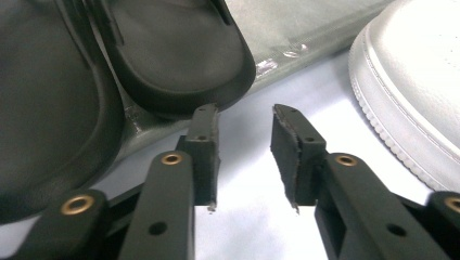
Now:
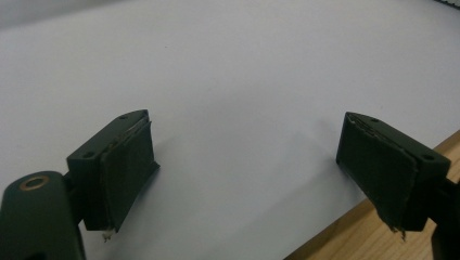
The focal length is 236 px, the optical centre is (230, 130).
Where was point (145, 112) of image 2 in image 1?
on the gripper
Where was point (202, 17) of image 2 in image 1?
out of view
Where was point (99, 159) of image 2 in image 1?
on the gripper
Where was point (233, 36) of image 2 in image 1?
out of view
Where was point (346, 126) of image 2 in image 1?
on the gripper
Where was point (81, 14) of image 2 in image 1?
out of view
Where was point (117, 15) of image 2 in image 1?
out of view
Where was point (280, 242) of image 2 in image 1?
out of view
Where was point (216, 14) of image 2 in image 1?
out of view
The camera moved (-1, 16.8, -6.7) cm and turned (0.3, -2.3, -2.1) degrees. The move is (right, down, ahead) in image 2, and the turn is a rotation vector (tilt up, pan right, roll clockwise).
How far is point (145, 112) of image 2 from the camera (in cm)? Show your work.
Match in image 1: it moves with the camera, so can't triangulate
Depth by eye ≈ 9.0 cm
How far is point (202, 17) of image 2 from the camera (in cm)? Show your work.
Match in image 1: out of view, so can't triangulate
Depth by eye ≈ 16.4 cm
